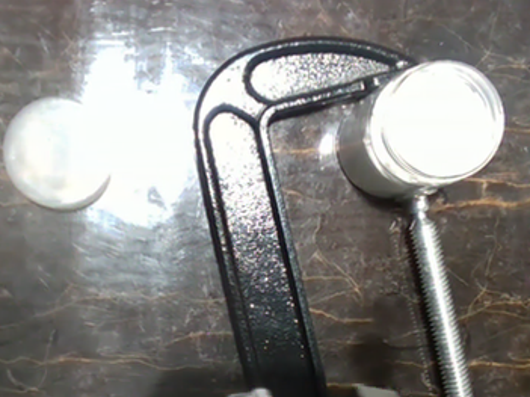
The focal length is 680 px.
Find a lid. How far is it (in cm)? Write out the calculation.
Pixel: (56, 153)
Edges: (58, 97), (58, 210)
Apparent size = 210 - 97 = 113 px
True size: about 6.9 cm
Depth = focal length * true size / apparent size = 680 * 6.9 / 113 = 41.5 cm
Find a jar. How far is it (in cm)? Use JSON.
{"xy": [422, 127], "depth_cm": 35.3}
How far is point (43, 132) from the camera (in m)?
0.40
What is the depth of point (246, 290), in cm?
41.4
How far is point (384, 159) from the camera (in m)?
0.37
